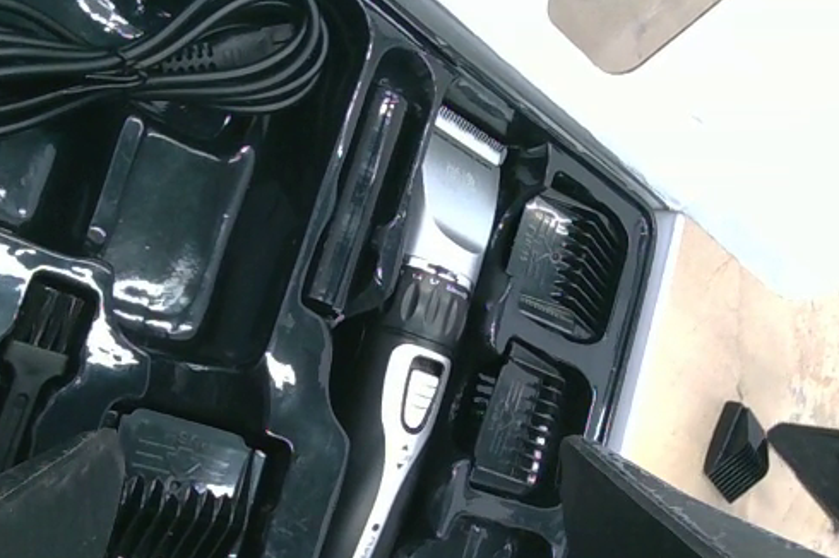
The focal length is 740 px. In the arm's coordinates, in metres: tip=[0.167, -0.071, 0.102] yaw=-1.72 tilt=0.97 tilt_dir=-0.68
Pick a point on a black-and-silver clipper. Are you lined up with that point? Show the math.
Black-and-silver clipper: at (410, 375)
Going straight down, the gripper lands at: (217, 413)
Gap right in the picture ≈ 0.061 m
Gap up in the picture ≈ 0.007 m
Picture right, in the arm's axes = (cos(yaw), sin(yaw)) = (cos(-1.72), sin(-1.72)) = (-0.149, -0.989)
Picture up, in the arm's axes = (-sin(yaw), cos(yaw)) = (0.989, -0.149)
Move = gap right · picture right + gap up · picture up = 0.061 · (-0.149, -0.989) + 0.007 · (0.989, -0.149) = (-0.002, -0.061) m
New position = tip + move = (0.167, -0.071) + (-0.002, -0.061) = (0.165, -0.132) m
Distance to move = √((-0.002)² + (-0.061)²) = 0.061 m
Lined up (within 0.02 m)? 0.061 ≥ 0.02, so no
